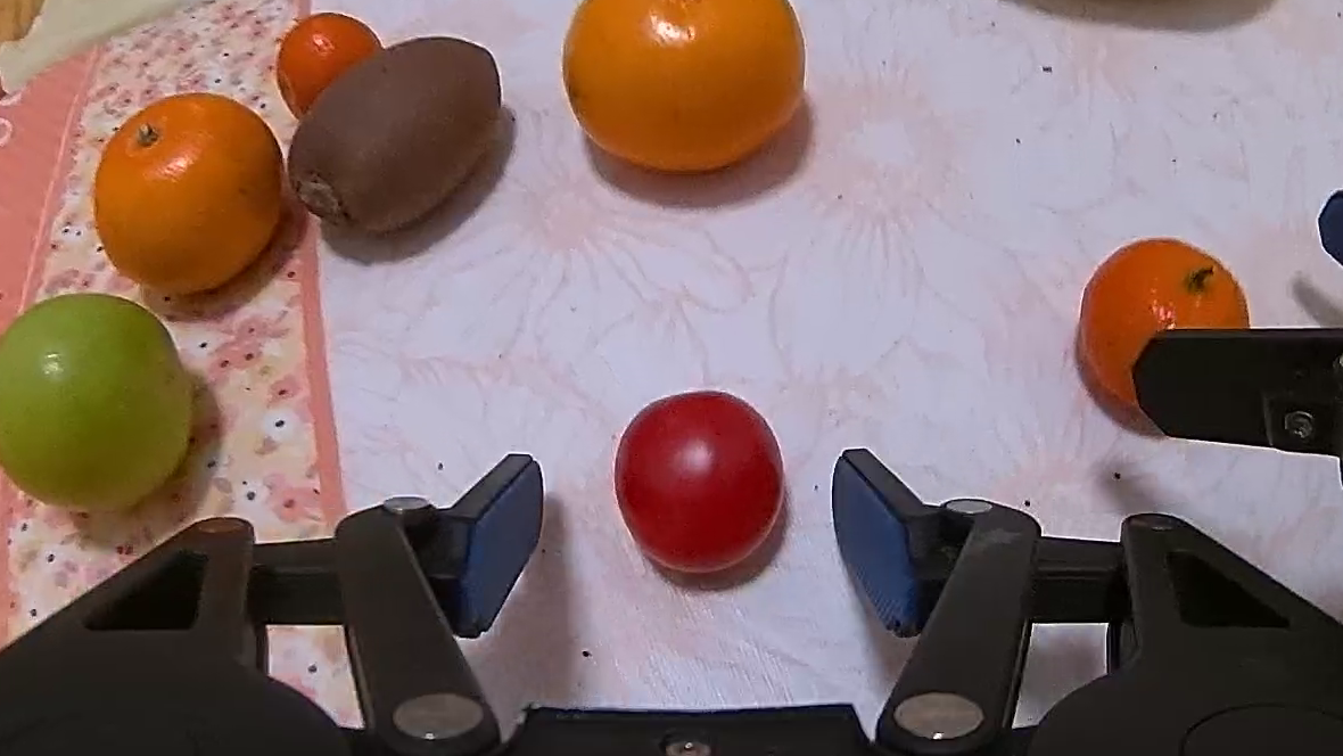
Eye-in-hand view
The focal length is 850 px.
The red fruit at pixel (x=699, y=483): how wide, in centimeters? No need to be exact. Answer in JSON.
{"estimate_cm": 3}

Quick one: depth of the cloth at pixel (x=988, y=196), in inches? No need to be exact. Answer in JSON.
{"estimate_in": 8}

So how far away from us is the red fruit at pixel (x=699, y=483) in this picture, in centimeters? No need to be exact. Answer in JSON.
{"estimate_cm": 14}

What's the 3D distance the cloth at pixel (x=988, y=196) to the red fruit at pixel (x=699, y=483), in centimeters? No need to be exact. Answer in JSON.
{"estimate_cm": 12}

